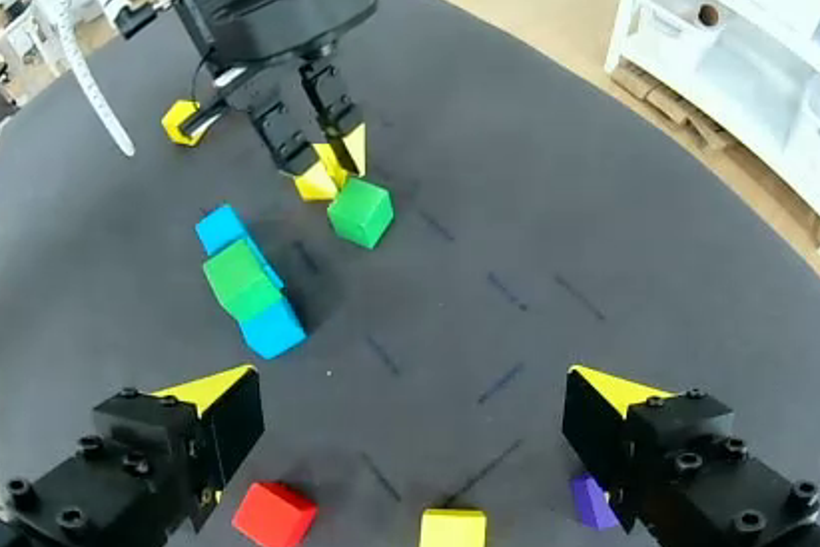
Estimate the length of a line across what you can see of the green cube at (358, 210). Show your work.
True span ≈ 3.6 cm
Endpoints: (338, 198), (386, 227)
Apparent span = √((386 − 338)² + (227 − 198)²) = 56 px
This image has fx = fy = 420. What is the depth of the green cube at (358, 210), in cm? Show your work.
Depth = focal length × true span ÷ apparent span = 420 × 3.6 ÷ 56 = 27.0 cm
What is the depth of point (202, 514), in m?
0.061
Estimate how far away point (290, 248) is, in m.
0.286
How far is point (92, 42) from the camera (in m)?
2.160
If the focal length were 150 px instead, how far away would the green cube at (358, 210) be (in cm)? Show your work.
Depth = focal length × true span ÷ apparent span = 150 × 3.6 ÷ 56 = 9.6 cm
